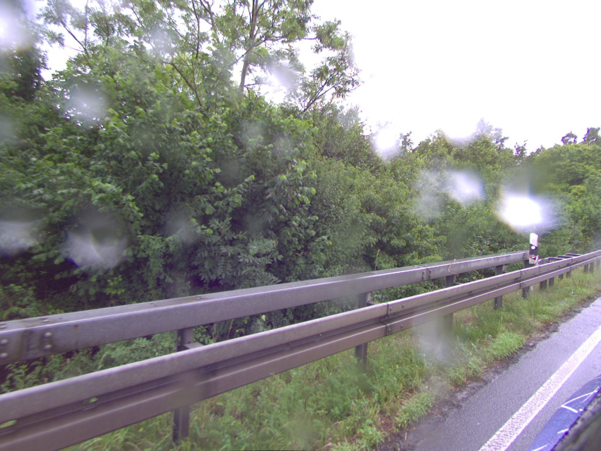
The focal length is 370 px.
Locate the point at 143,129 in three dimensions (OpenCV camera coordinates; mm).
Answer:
(-1819, -1066, 4187)

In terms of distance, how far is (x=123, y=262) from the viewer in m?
4.31

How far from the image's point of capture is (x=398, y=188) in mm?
7338

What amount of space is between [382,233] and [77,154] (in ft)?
16.9

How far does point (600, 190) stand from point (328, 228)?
105 ft

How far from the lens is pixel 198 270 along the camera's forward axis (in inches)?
177

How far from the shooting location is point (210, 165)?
535cm

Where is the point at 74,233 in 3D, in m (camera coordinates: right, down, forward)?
(-2.93, 0.10, 4.64)

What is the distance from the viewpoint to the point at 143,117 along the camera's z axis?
156 inches

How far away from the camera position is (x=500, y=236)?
1094cm

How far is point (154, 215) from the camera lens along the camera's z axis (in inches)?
184

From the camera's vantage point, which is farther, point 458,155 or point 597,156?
point 597,156

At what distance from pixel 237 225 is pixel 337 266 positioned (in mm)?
1874

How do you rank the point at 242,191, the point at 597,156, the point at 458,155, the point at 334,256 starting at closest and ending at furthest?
the point at 242,191, the point at 334,256, the point at 458,155, the point at 597,156

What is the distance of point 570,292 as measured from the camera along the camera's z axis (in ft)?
26.7

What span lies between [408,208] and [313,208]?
179cm

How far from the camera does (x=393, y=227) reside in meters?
6.95

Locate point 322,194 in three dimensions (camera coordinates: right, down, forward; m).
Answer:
(0.34, -0.48, 5.99)

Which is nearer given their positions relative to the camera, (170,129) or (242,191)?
(170,129)

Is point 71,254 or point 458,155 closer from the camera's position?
point 71,254

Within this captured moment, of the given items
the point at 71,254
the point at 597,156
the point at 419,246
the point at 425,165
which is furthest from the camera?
the point at 597,156

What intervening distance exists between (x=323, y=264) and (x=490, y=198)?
30.7ft

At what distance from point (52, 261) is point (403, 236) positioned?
18.7ft
